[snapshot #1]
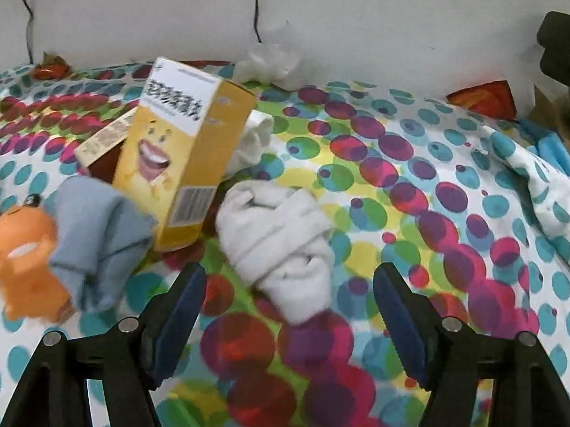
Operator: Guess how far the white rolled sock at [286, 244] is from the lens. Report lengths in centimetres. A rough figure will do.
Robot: about 12 cm
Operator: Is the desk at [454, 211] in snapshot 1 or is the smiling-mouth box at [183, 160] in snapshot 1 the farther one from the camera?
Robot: the desk
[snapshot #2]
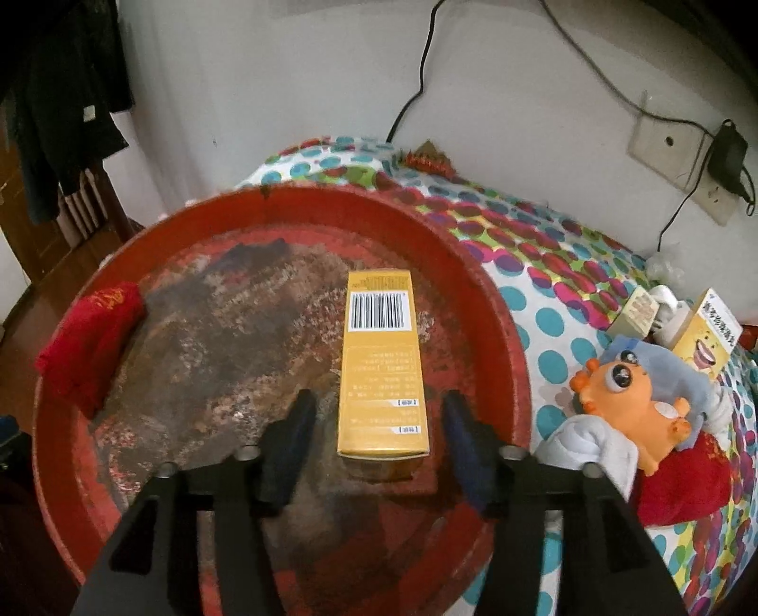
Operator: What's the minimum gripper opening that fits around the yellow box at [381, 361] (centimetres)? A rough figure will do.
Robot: about 3 cm
